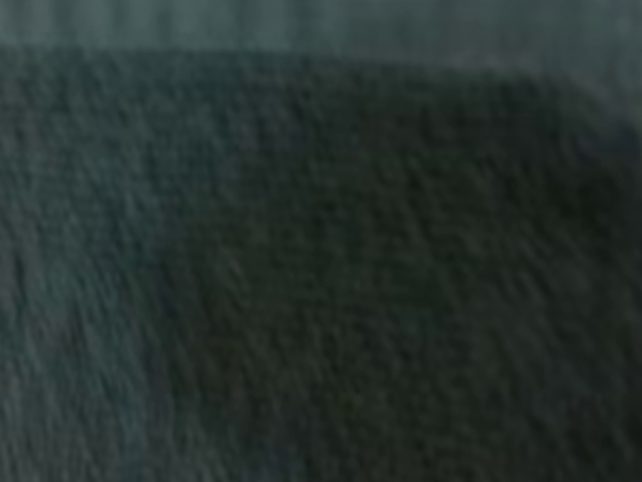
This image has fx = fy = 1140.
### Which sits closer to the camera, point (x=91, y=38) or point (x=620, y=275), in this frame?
Point (x=620, y=275).

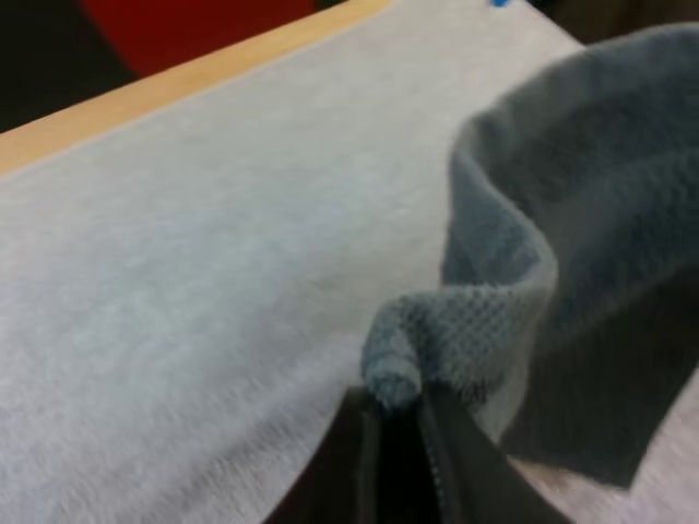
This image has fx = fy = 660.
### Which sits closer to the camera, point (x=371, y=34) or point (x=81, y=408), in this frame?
Point (x=81, y=408).

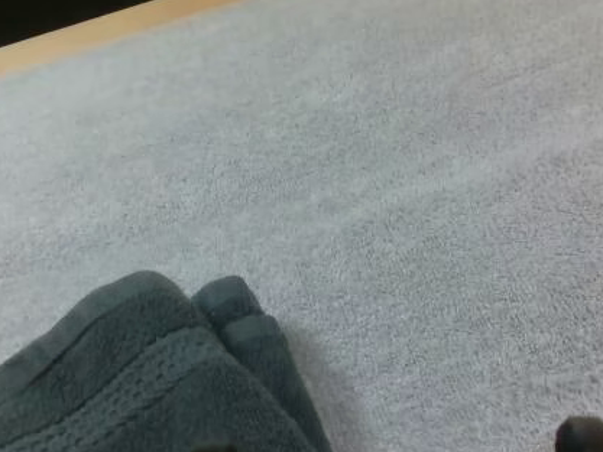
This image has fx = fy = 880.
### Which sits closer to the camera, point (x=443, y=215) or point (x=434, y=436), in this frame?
Point (x=434, y=436).

